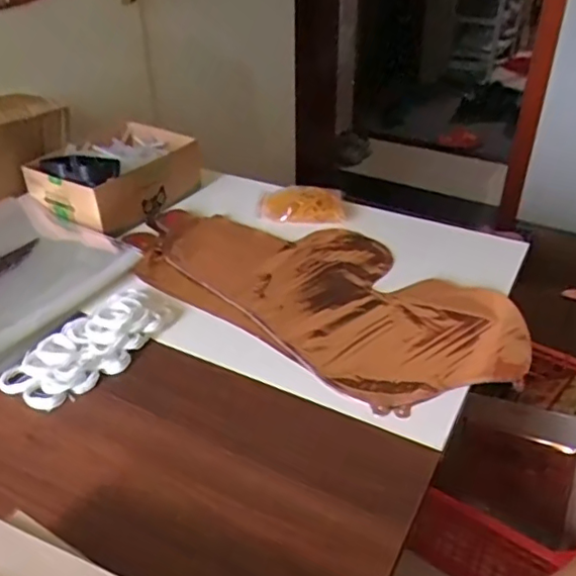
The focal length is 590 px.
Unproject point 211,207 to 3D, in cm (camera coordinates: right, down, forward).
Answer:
(-10.0, -10.5, 77.5)

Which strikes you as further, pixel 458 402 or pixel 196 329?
pixel 196 329

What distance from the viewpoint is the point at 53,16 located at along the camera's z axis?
846mm

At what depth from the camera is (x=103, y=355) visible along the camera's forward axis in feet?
1.701

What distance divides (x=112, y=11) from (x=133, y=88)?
115mm

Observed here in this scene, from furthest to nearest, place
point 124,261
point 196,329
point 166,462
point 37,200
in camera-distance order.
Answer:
point 37,200, point 124,261, point 196,329, point 166,462

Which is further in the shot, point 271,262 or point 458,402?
point 271,262

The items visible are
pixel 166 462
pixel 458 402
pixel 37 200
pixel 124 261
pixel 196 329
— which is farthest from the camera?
pixel 37 200

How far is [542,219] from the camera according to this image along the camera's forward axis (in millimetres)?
2469

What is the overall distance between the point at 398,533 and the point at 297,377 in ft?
0.526

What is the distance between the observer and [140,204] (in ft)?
2.392

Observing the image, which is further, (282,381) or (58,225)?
(58,225)

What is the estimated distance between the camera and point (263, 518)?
1.314 feet

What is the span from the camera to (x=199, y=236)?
2.276 ft

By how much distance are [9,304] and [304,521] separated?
1.236 feet

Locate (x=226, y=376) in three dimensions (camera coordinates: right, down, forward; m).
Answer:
(-0.053, 0.077, 0.517)

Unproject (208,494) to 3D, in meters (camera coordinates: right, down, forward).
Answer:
(-0.056, 0.145, 0.417)

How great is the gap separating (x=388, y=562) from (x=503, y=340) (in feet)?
0.928

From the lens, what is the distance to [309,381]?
1.660 ft

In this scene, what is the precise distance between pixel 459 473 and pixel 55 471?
0.560 meters

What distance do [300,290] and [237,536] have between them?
12.34 inches

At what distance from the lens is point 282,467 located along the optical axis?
17.20 inches

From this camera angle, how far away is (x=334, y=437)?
0.463 meters
